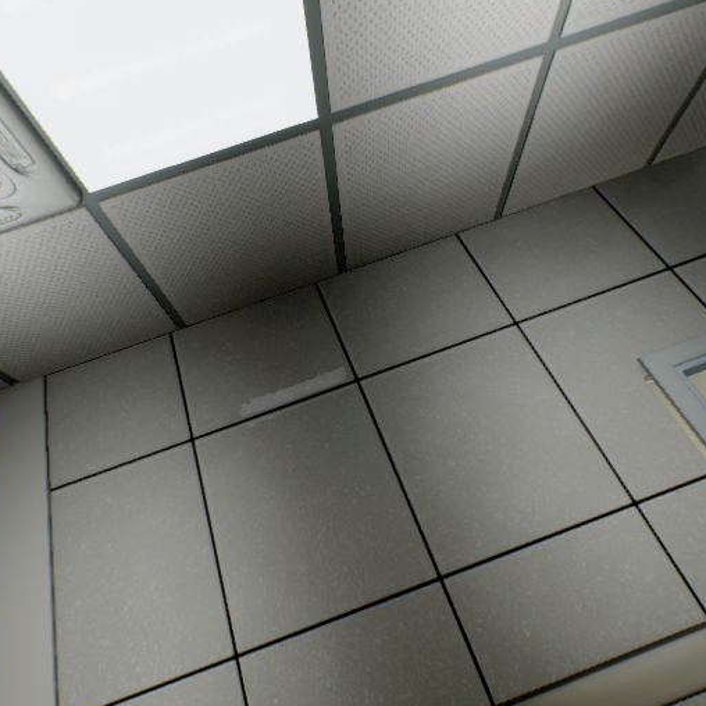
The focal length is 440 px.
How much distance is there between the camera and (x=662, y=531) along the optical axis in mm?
1981

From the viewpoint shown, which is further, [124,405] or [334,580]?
[124,405]

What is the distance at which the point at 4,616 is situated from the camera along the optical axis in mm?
1871

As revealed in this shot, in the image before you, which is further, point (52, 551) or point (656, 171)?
point (656, 171)

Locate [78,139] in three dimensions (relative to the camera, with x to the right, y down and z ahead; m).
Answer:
(-0.97, -0.75, 1.51)

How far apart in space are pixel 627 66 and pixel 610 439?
1737 millimetres

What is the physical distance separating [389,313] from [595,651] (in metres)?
1.75

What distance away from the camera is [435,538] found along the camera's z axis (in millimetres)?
1996

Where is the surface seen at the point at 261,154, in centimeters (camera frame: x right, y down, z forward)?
(-39, -82, 184)

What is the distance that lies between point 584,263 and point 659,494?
50.4 inches

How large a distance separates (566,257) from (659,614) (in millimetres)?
1793

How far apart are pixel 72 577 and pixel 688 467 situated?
286 centimetres

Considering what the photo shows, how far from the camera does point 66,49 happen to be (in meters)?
1.29

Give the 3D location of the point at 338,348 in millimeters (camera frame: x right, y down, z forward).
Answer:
(-92, -24, 2472)

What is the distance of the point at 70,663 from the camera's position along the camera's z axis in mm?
1805

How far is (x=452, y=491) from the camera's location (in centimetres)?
209

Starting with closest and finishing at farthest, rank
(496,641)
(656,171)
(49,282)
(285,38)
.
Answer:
(285,38) < (496,641) < (49,282) < (656,171)

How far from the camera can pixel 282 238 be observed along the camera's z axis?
7.44ft

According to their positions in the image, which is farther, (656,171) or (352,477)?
(656,171)

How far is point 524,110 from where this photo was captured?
218cm

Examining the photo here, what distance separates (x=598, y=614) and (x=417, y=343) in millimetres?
1412

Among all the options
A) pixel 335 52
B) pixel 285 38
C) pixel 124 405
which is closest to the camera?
pixel 285 38

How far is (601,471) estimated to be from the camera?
2107mm
